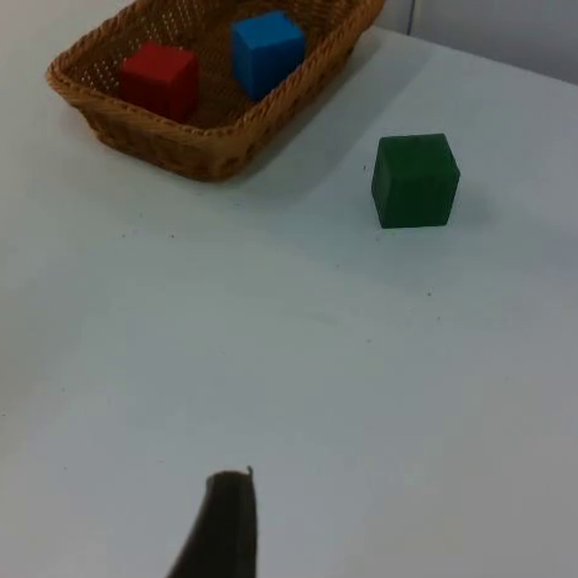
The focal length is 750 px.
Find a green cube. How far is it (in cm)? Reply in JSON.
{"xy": [416, 176], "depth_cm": 53.9}
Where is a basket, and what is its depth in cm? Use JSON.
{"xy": [209, 147], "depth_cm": 56.2}
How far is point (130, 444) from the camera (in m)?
0.458
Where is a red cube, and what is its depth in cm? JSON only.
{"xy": [160, 77], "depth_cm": 61.7}
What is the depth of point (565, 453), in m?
0.443
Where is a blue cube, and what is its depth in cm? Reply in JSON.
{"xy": [270, 42], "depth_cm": 64.1}
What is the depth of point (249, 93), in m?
0.675
